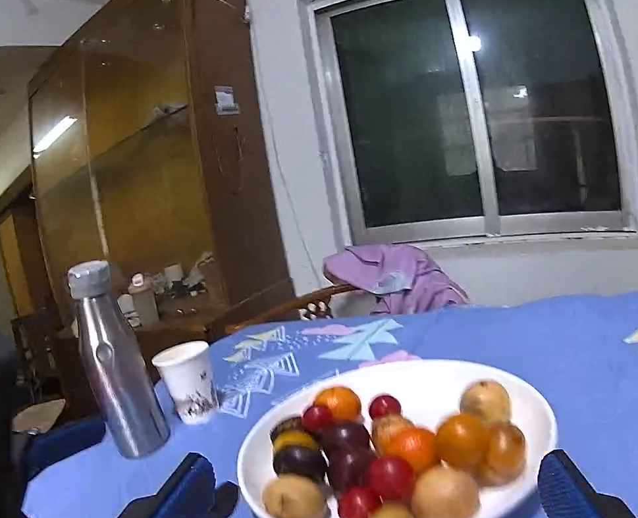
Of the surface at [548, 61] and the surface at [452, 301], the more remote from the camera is the surface at [548, 61].
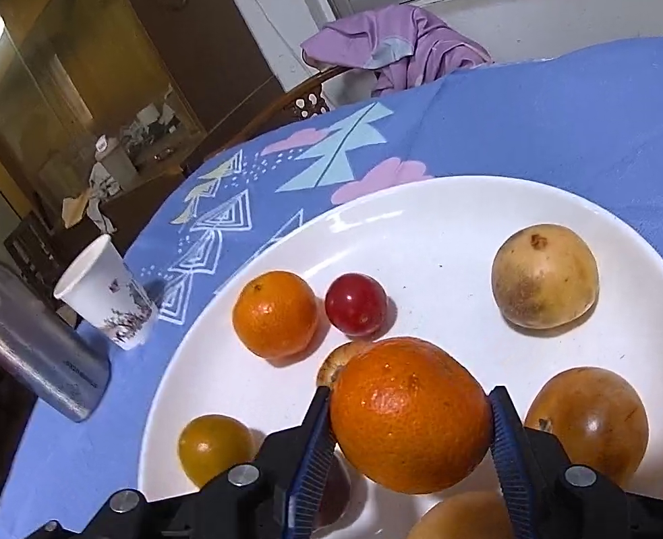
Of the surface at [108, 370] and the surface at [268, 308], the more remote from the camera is the surface at [108, 370].
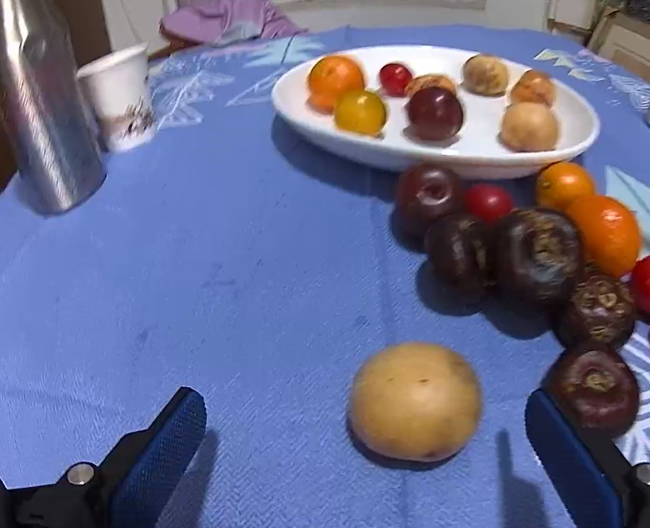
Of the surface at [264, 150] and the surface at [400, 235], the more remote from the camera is the surface at [264, 150].
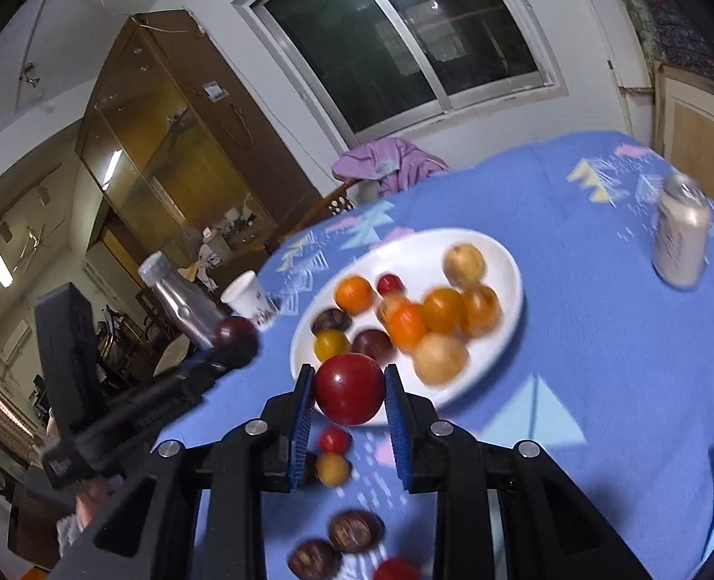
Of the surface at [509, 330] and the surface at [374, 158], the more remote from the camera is the surface at [374, 158].
